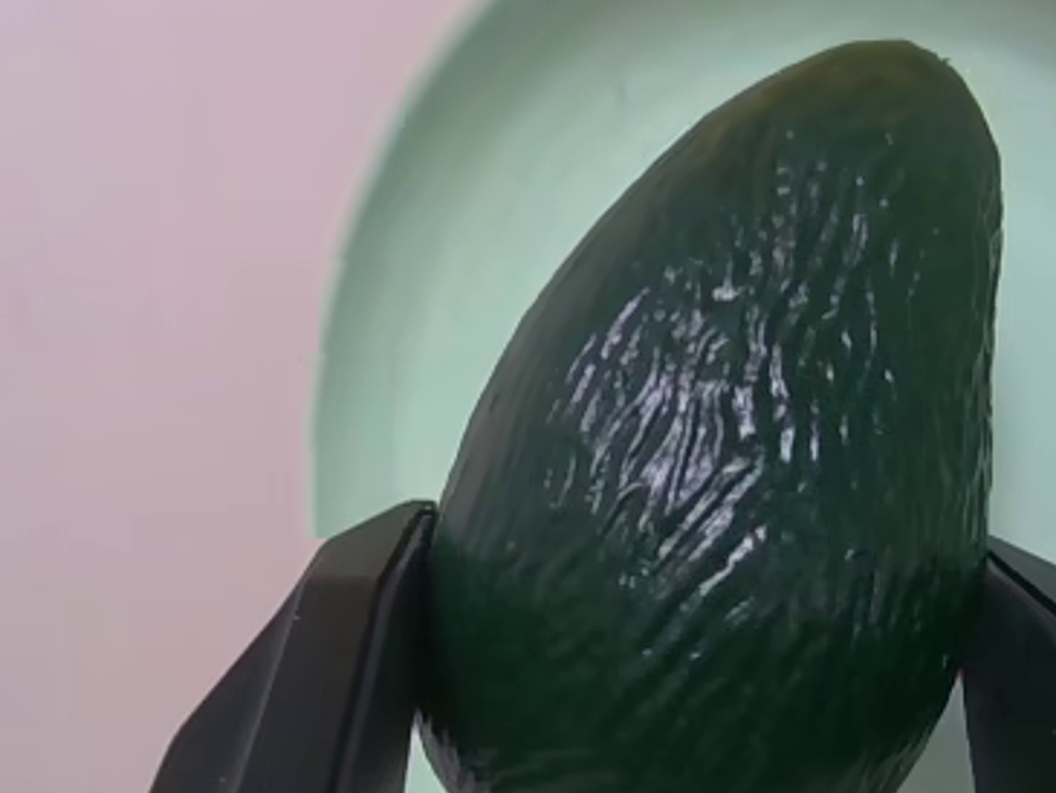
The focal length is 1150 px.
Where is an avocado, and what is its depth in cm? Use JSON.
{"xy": [707, 551], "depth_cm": 9.2}
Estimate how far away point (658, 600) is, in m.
0.09
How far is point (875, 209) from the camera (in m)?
0.10
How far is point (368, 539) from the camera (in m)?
0.11
